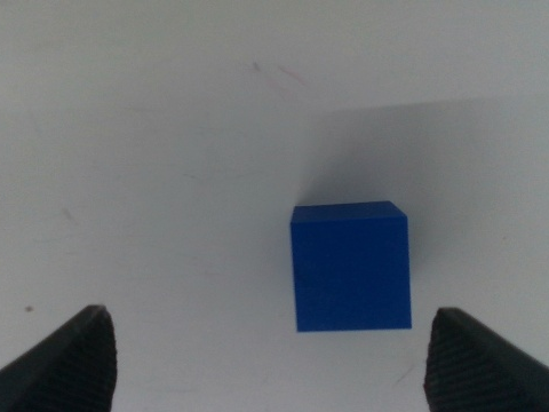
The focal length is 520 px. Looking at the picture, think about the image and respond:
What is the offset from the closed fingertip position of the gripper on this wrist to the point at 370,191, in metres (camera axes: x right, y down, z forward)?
(0.048, -0.039, 0.145)

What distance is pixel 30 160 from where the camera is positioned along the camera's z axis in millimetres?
273

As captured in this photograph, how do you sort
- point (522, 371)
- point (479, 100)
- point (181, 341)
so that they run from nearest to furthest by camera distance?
point (522, 371) → point (479, 100) → point (181, 341)

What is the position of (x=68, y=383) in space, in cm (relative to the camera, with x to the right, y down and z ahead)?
(-3.7, 3.2, 9.2)

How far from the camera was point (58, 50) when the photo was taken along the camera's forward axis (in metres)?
0.267

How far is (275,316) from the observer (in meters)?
0.274

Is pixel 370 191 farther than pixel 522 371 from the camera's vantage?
Yes

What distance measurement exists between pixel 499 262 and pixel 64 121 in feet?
0.765

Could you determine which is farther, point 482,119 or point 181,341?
point 181,341

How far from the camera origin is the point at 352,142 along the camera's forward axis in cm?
26.2

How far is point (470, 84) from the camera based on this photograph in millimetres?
256

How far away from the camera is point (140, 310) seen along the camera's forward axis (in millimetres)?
278

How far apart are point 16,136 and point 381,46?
0.644ft

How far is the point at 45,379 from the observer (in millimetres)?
83

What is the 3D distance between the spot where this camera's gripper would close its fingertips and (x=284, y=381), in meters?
0.171

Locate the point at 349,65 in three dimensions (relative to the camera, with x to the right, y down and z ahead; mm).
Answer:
(37, -69, 260)

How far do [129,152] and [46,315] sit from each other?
0.338 feet

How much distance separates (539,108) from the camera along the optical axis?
0.255 m

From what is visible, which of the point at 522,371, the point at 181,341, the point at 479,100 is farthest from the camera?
the point at 181,341

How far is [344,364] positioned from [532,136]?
14.5 cm

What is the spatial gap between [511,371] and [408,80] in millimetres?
192

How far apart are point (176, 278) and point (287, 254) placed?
61mm

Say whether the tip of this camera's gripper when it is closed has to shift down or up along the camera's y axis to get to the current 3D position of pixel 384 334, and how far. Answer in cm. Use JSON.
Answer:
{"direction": "down", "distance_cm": 3.5}

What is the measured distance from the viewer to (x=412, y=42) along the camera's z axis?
0.842 ft

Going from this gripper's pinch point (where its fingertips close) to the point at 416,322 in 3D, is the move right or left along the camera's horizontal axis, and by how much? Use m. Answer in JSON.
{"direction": "right", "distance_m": 0.073}

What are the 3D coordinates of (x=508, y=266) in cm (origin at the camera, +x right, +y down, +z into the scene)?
(11.5, 3.0, 26.3)
